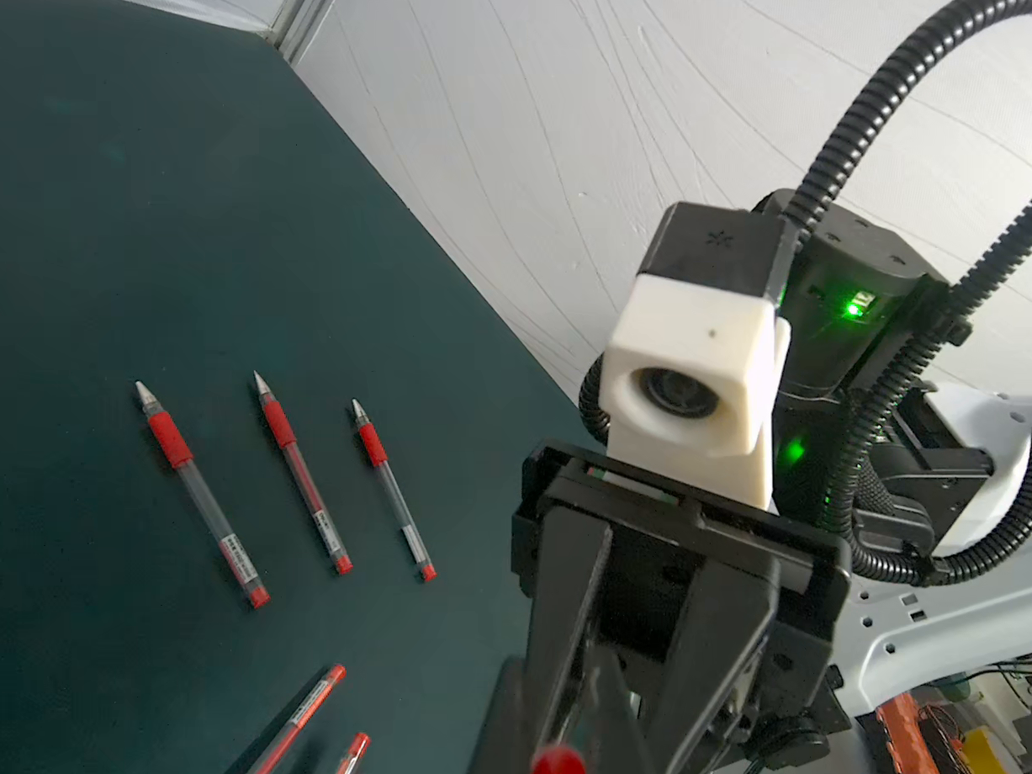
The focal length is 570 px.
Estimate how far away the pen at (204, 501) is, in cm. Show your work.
True size ~ 13.6 cm
Edges: (138, 381), (262, 605)
Size in pixels = sqrt((262 - 138)**2 + (605 - 381)**2) = 256 px
Depth = focal length * true size / size in pixels = 570 * 13.6 / 256 = 30.3 cm
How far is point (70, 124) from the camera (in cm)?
39.3
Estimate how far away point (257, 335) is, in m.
0.40
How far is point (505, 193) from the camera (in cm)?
69.7
